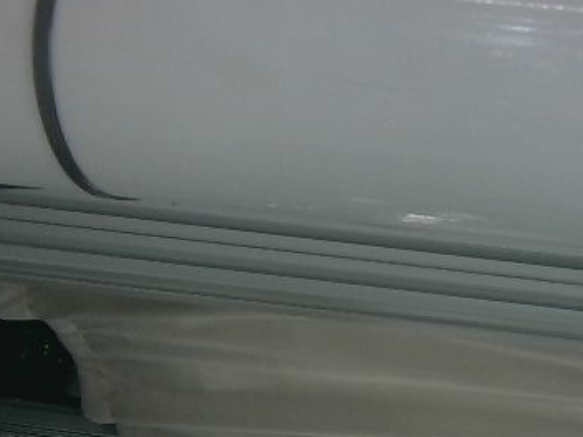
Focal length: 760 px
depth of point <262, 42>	29 cm
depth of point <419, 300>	45 cm
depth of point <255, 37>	29 cm
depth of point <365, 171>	30 cm
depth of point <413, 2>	28 cm
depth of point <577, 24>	27 cm
